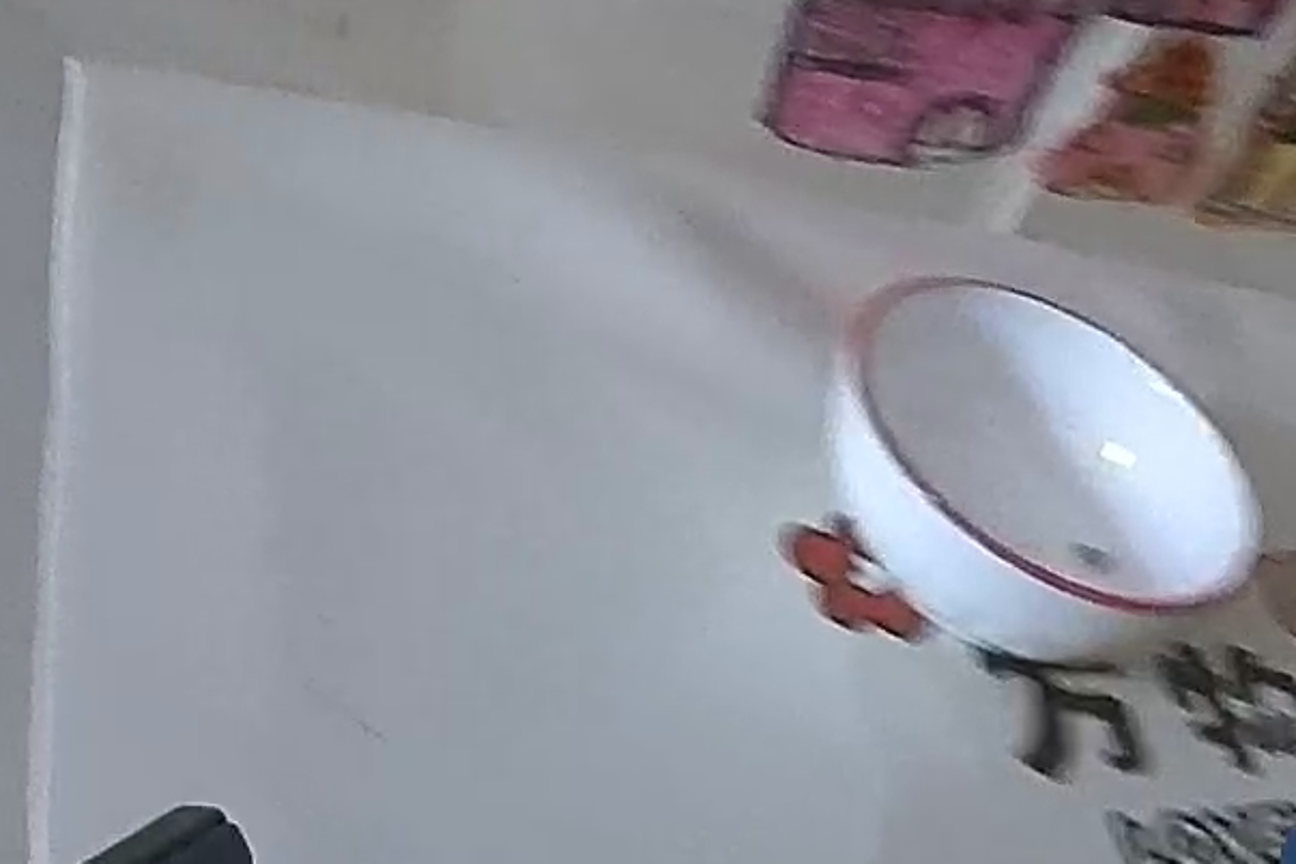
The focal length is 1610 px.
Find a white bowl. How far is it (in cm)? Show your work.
Pixel: (1041, 473)
Endpoints: (854, 322), (1180, 621)
Apparent size = √((1180 − 854)² + (621 − 322)²) = 442 px
Physical size ≈ 8.4 cm
Distance from the camera = focal length × physical size / apparent size = 1610 × 8.4 / 442 = 30.6 cm
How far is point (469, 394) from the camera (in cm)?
30.1
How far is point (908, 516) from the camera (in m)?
0.280
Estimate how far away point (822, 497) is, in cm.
32.0
